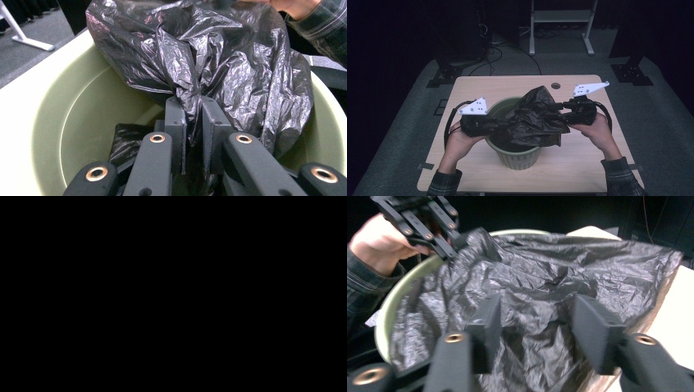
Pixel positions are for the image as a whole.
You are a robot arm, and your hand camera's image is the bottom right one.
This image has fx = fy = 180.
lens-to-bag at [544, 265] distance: 169 mm.
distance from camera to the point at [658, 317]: 326 mm.
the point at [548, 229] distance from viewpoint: 1262 mm.
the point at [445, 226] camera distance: 219 mm.
